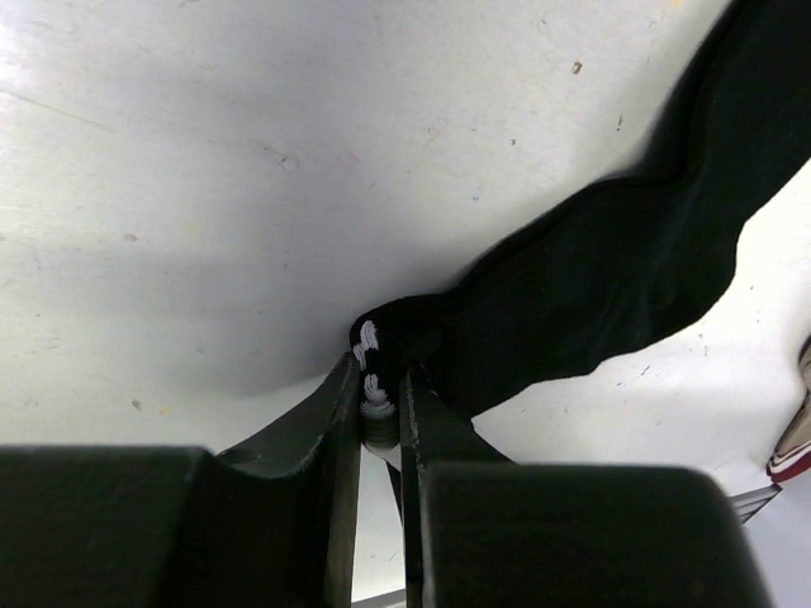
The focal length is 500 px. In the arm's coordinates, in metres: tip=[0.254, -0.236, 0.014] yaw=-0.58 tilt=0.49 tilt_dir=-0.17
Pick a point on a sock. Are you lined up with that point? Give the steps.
Sock: at (629, 260)
Going straight down, the gripper lands at: (383, 366)
Gap right in the image ≈ 0.090 m
Gap up in the image ≈ 0.014 m
Image right, in the arm's axes = (cos(yaw), sin(yaw)) = (cos(-0.58), sin(-0.58)) = (0.836, -0.548)
Image up, in the arm's axes = (-sin(yaw), cos(yaw)) = (0.548, 0.836)
Move = gap right * image right + gap up * image up = 0.090 * (0.836, -0.548) + 0.014 * (0.548, 0.836) = (0.083, -0.038) m
Goal = tip + move = (0.254, -0.236) + (0.083, -0.038) = (0.337, -0.274) m
Length of the move = sqrt(0.083^2 + (-0.038)^2) = 0.091 m
Lined up (within 0.02 m)? 0.091 >= 0.02, so no
